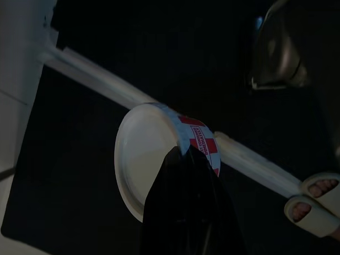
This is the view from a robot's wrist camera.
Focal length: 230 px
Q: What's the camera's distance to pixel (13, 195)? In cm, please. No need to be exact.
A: 74 cm
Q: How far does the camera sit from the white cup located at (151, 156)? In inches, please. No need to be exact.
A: 6 in
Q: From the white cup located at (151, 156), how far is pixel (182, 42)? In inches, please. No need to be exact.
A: 15 in
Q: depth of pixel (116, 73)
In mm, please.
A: 505 mm
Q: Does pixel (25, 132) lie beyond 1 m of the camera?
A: Nope
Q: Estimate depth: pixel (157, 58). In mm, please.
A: 479 mm
